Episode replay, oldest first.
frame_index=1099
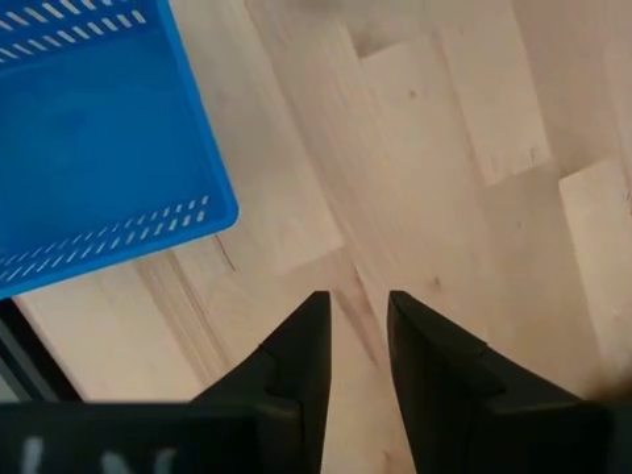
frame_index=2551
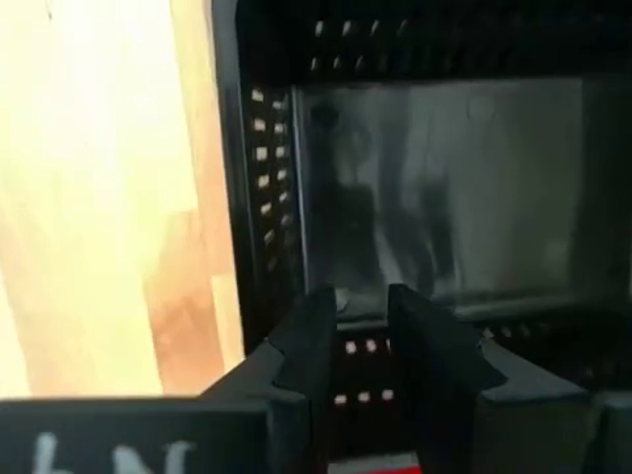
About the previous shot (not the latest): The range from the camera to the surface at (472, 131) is 251 millimetres.
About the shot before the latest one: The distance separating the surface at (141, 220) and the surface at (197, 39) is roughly 100 millimetres.
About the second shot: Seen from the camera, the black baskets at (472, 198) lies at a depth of 301 millimetres.
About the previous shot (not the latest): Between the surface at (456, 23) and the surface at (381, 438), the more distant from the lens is the surface at (381, 438).
